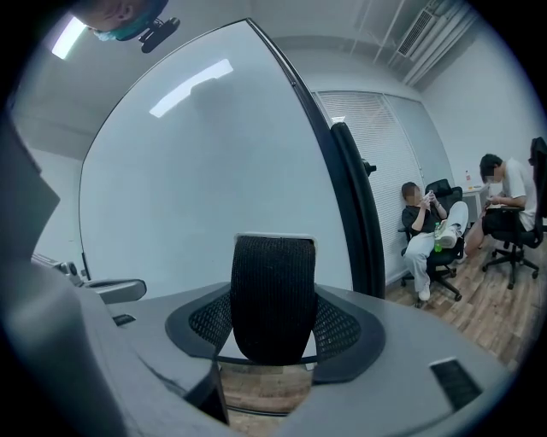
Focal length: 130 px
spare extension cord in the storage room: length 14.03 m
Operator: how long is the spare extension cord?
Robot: 14.03 m
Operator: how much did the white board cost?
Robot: Can't tell the price from a photo.
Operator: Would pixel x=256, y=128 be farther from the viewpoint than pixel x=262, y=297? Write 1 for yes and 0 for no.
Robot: 1
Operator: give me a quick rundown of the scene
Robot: It's an indoor room with a wood-look floor, seen through a fisheye lens, with an empty black mesh chair in front and a big white board behind it. Two people sit on office chairs off to the right, near window blinds. Part of another person's head shows upside down at the top edge.
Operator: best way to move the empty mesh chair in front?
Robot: push gently by the backrest
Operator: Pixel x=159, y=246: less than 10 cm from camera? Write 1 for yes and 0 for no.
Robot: 0
